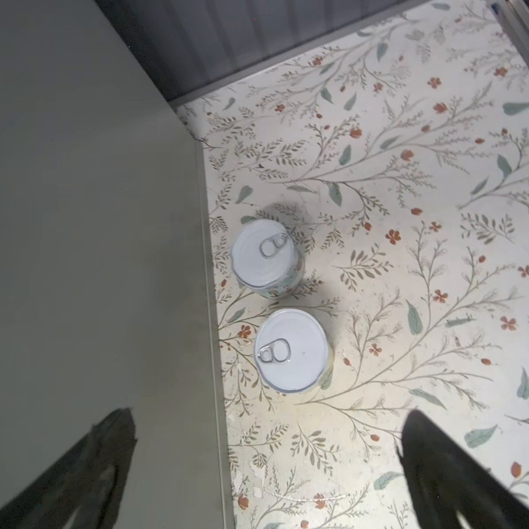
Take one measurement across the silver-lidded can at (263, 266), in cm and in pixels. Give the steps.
True size ≈ 7.1 cm
Endpoints: (250, 288), (286, 231)
Size in the image = √((286 - 250)² + (288 - 231)²) = 67 px
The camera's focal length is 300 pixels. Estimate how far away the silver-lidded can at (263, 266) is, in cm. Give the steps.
Depth = focal length × true size / size in the image = 300 × 7.1 / 67 = 31.8 cm
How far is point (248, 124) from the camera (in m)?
0.471
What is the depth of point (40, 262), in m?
0.176
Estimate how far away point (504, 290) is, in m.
0.304
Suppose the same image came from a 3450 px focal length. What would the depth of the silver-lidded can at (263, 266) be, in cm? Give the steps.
Depth = focal length × true size / size in the image = 3450 × 7.1 / 67 = 365.6 cm
